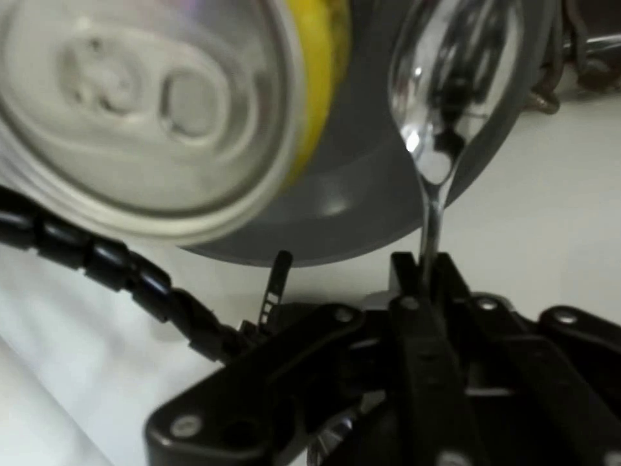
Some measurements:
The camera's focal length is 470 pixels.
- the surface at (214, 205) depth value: 0.078 meters
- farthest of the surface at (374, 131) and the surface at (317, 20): the surface at (374, 131)
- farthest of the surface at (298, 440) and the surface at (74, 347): the surface at (74, 347)
